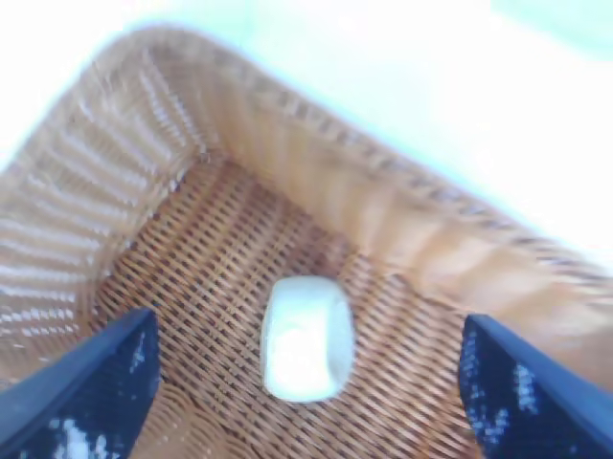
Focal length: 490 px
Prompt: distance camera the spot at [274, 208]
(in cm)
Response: 27.8 cm

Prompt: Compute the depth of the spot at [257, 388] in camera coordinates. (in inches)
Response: 10.0 in

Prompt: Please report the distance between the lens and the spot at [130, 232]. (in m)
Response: 0.279 m

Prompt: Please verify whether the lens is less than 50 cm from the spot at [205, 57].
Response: yes

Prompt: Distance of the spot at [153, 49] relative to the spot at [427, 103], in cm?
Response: 15.4 cm

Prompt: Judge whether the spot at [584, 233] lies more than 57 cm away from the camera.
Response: no

